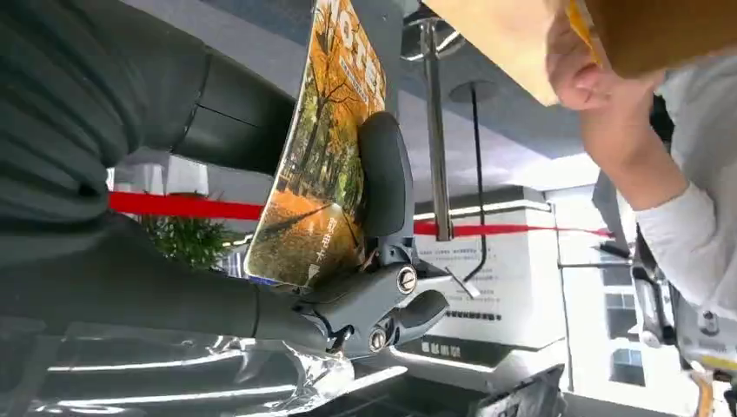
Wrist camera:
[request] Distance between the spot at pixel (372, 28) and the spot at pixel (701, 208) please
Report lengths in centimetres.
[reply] 108.1cm
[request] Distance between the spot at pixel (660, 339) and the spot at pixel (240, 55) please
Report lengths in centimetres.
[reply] 222.7cm
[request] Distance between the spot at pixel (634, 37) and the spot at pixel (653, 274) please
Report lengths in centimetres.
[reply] 186.4cm
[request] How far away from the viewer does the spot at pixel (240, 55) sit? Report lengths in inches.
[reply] 66.8in
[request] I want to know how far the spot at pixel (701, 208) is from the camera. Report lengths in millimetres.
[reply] 579mm
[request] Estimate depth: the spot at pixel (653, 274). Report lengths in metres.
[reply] 1.636m
